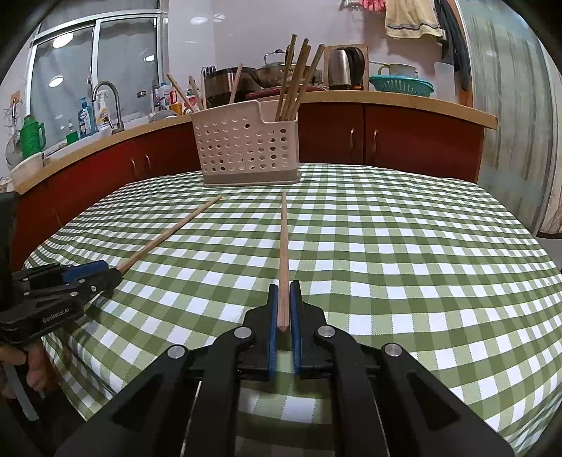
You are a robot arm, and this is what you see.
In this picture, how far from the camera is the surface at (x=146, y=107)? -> Looks like 103.7 cm.
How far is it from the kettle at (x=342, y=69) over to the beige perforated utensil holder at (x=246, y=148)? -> Roughly 65.4 cm.
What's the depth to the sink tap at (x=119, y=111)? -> It's about 77.8 cm away.
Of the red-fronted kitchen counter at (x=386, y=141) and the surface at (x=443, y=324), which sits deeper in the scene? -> I'd go with the red-fronted kitchen counter at (x=386, y=141).
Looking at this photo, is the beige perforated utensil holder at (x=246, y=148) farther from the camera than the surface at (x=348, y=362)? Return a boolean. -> True
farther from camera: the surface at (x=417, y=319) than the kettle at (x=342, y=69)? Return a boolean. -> False
